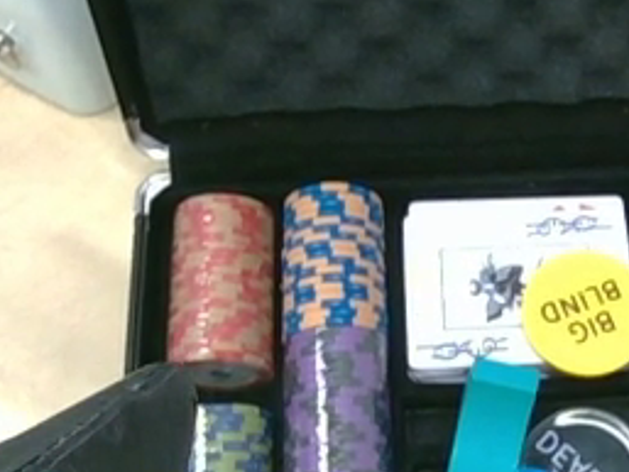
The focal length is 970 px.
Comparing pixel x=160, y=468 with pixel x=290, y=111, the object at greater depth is pixel x=290, y=111.
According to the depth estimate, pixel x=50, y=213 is 17.4 inches from the camera.
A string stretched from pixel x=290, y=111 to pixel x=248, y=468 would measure 5.6 inches.
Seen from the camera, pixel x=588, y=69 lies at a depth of 14.8 inches.
